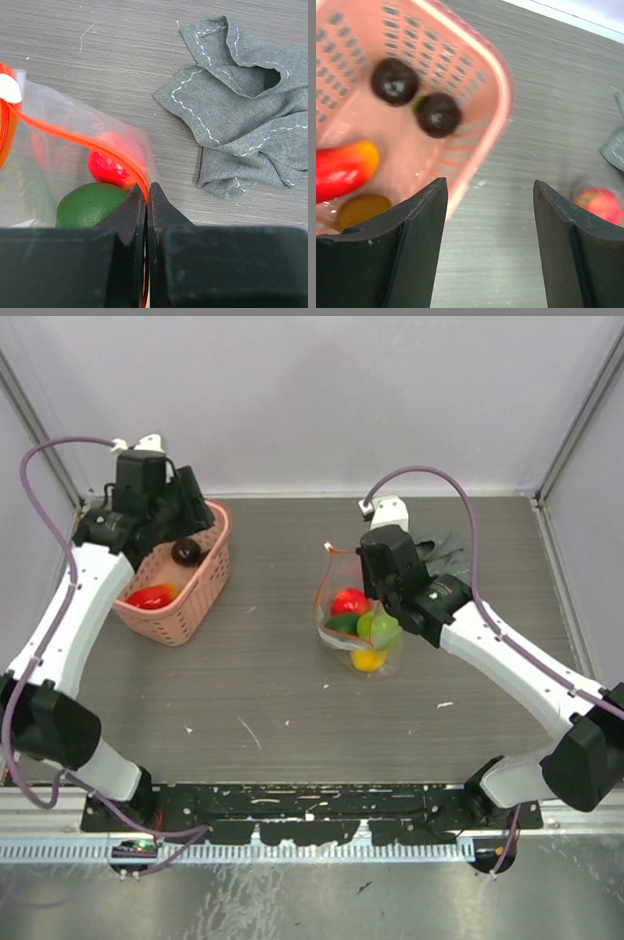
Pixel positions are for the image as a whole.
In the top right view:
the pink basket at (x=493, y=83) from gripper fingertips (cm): 15
